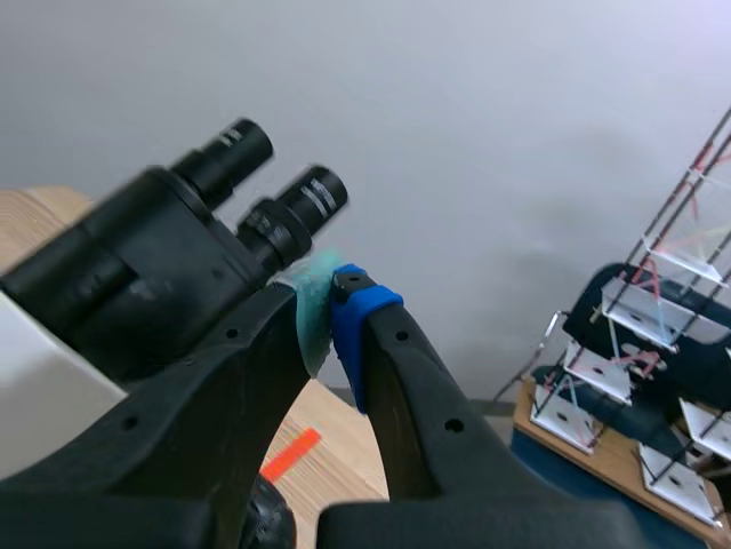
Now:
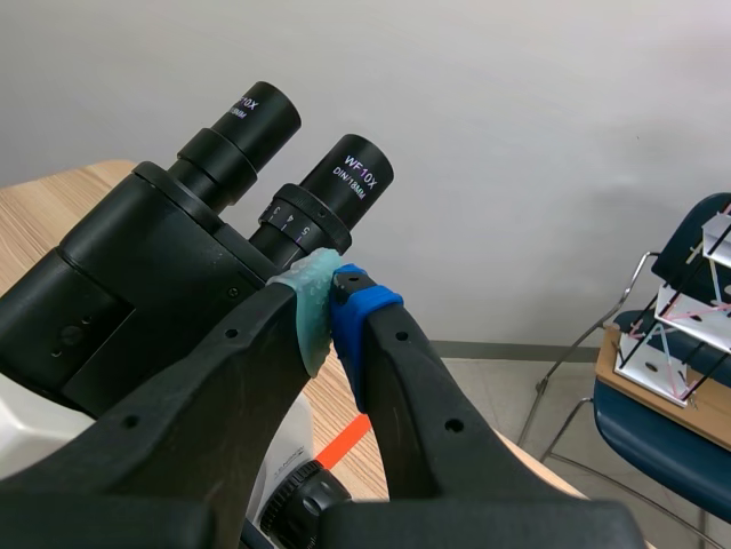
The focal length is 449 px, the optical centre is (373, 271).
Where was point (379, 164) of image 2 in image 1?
[338, 189]
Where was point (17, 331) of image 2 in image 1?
[47, 285]
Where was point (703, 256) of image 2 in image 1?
[603, 315]
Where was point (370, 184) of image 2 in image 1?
[331, 205]
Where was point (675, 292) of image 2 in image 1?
[580, 347]
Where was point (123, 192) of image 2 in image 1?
[145, 186]
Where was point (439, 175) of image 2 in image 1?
[376, 229]
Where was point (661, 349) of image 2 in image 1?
[570, 400]
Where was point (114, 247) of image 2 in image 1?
[135, 227]
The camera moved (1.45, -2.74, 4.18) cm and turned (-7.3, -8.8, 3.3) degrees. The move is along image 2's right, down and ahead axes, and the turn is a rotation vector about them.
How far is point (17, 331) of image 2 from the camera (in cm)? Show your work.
Match in image 1: (47, 285)
Lens distortion: small
Corrected for the turn = (47, 285) rotated by (7.3, 8.8, -3.3) degrees = (142, 244)
Shift in x = 142 − 17 = 125 px
Pixels from centre = 142 − 373 = -231 px
Depth = (focal length × move right − pixels from centre × move ahead) ÷ shift = (449 × 1.45 − (-231) × 4.18) ÷ 125 = (651.05 − (-965.58)) ÷ 125 = 1616.63 ÷ 125 = 12.9 cm
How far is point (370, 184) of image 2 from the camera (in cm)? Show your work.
Match in image 1: (331, 205)
Lens distortion: small
Corrected for the turn = (331, 205) rotated by (7.3, 8.8, -3.3) degrees = (394, 146)
Shift in y = 146 − 184 = -38 px
Pixels from centre = 146 − 271 = -125 px
Depth = (focal length × move down − pixels from centre × move ahead) ÷ shift = (449 × (-2.74) − (-125) × 4.18) ÷ (-38) = (-1230.26 − (-522.5)) ÷ (-38) = -707.76 ÷ (-38) = 18.6 cm
